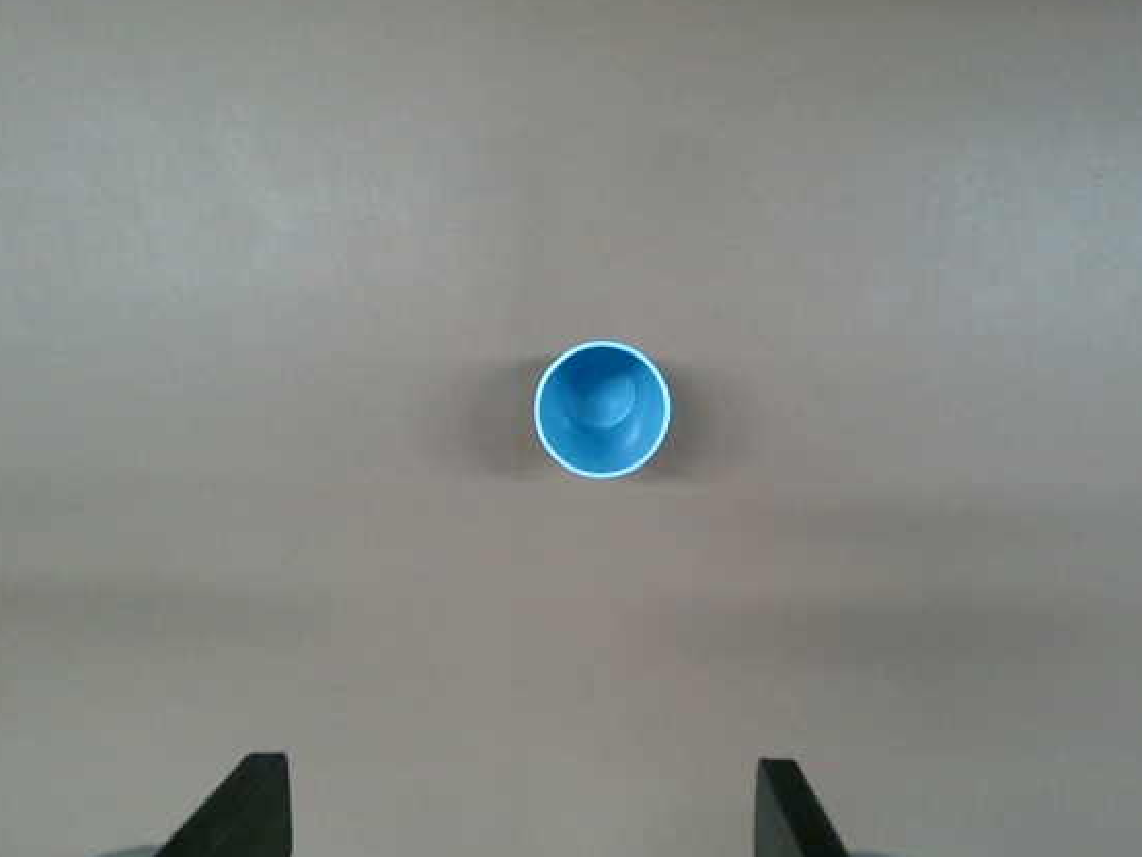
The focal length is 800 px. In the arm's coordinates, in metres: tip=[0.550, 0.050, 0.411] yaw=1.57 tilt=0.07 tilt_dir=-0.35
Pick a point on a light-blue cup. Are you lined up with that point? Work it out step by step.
Light-blue cup: at (602, 395)
Spot straight below the gripper: (574, 467)
Offset right in the image ≈ 0.020 m
Offset up in the image ≈ 0.051 m
Image right, in the arm's axes = (cos(yaw), sin(yaw)) = (cos(1.57), sin(1.57)) = (0.001, 1.000)
Image up, in the arm's axes = (-sin(yaw), cos(yaw)) = (-1.000, 0.001)
Move = offset right * image right + offset up * image up = 0.020 * (0.001, 1.000) + 0.051 * (-1.000, 0.001) = (-0.051, 0.020) m
Target = tip + move = (0.550, 0.050) + (-0.051, 0.020) = (0.499, 0.070) m
Length of the move = sqrt((-0.051)^2 + 0.020^2) = 0.055 m
Lined up (within 0.02 m)? 0.055 >= 0.02, so no
